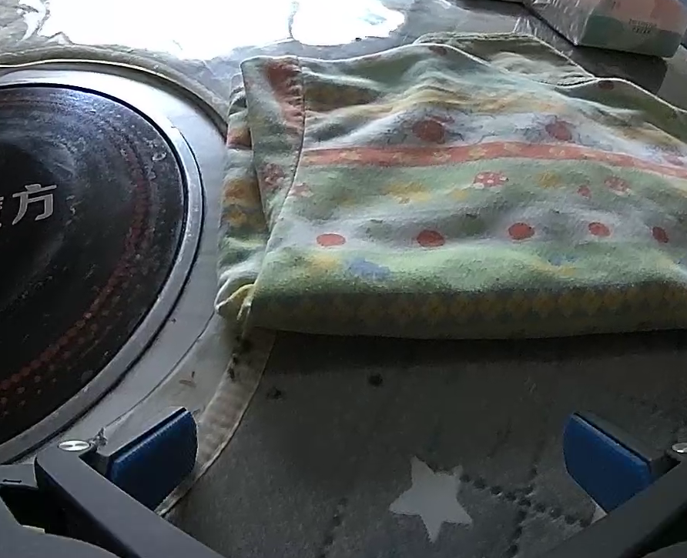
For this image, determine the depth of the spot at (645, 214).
roughly 22.4 centimetres

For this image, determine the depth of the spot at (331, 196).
roughly 21.0 centimetres

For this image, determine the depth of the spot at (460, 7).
roughly 41.9 centimetres

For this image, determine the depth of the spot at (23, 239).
roughly 20.2 centimetres

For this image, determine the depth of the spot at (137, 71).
roughly 29.1 centimetres

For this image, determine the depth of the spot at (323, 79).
roughly 25.6 centimetres

